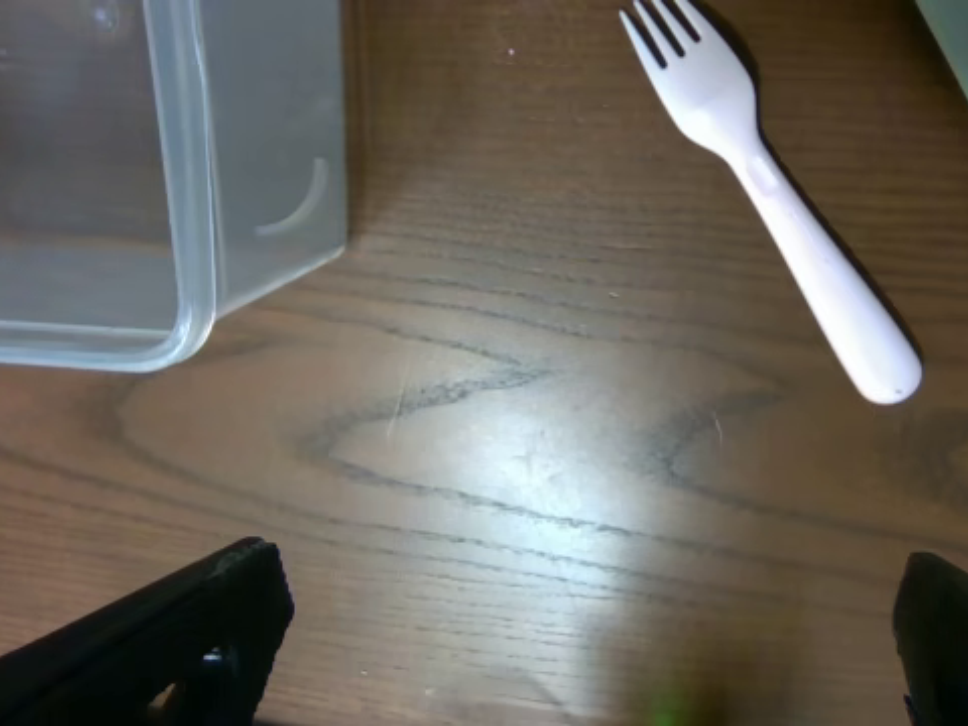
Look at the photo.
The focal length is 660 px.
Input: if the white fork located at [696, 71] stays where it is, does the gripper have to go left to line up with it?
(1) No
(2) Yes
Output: 1
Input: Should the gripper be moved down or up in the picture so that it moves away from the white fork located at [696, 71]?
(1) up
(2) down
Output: 2
